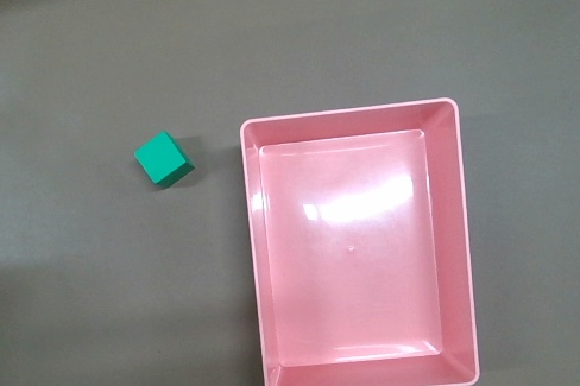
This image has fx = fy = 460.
### For this image, determine the depth of the green cube. (in cm)
56.9 cm

### Would you say the green cube is wider than 3 cm? (Y/N)
Y

### What's the depth of the tray in this frame, in cm?
51.9 cm

